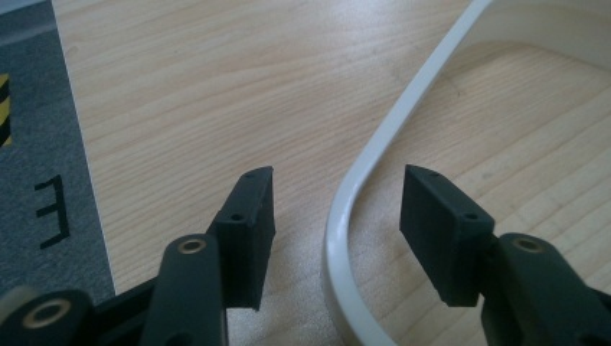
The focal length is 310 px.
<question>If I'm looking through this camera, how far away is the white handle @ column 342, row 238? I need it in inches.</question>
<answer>3.4 in</answer>
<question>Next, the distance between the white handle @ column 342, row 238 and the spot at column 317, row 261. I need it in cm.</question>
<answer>3.4 cm</answer>
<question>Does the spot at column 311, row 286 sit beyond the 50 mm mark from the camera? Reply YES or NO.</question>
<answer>YES</answer>
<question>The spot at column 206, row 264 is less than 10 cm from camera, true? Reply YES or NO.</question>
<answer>YES</answer>
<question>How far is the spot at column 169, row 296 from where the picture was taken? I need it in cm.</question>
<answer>5.4 cm</answer>
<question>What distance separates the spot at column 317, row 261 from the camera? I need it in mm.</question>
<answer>116 mm</answer>
